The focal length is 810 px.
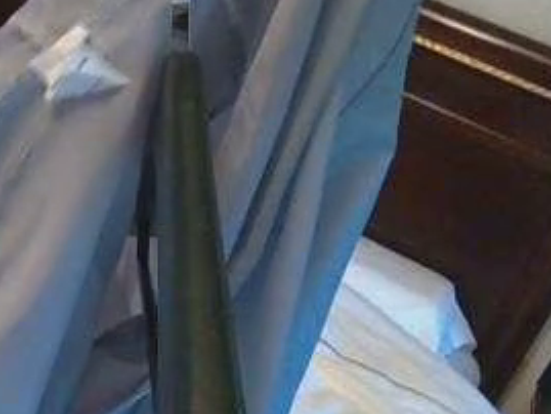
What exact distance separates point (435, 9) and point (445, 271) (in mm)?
569

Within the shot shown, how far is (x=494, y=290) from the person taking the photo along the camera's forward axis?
1808 mm

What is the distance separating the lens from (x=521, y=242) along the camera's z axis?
5.875 ft

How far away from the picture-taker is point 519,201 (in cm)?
179.1

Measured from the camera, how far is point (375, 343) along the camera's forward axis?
3.416 ft

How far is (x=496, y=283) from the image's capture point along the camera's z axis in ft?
5.928

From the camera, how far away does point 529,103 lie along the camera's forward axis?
178.2cm

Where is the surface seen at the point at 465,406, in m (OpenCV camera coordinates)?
(0.218, 0.232, 0.960)

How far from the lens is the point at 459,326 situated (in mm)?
1669

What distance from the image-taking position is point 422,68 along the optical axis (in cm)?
185.3

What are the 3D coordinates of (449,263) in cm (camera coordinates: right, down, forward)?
(37.5, 12.6, 183.5)

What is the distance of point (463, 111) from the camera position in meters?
1.823

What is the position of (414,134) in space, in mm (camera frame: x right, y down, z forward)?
(300, -157, 1859)
